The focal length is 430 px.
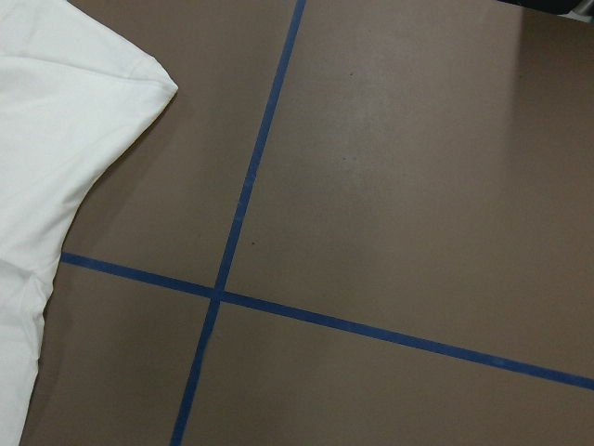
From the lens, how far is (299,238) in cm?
43.0

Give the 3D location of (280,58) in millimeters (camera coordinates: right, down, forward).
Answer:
(-19, -180, 472)

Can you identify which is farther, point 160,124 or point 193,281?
point 160,124

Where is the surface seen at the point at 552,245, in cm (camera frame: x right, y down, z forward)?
(26.0, 2.5, 43.8)

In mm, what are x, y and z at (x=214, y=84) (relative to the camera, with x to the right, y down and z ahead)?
(-90, -148, 463)

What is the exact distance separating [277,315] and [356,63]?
0.933 feet

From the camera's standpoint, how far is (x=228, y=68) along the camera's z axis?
18.39 inches

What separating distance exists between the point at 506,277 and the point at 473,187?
97 millimetres

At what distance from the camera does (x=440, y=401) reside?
1.320 feet

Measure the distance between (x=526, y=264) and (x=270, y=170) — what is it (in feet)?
0.908

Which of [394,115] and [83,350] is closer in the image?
[83,350]

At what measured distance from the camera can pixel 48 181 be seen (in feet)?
1.410

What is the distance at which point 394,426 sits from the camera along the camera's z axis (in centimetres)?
39.6

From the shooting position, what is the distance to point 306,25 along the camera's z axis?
18.96 inches

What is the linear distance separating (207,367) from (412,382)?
7.62 inches

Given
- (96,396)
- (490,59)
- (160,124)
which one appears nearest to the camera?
(96,396)

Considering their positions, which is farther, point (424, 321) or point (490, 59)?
point (490, 59)

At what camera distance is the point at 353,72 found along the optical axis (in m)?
0.471

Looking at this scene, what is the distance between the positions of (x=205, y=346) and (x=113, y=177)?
194 mm

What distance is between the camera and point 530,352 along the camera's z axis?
415mm

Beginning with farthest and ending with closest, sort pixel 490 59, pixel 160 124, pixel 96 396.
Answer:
pixel 490 59
pixel 160 124
pixel 96 396

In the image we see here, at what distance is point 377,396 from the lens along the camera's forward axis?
0.402 m

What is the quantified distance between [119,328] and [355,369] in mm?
226
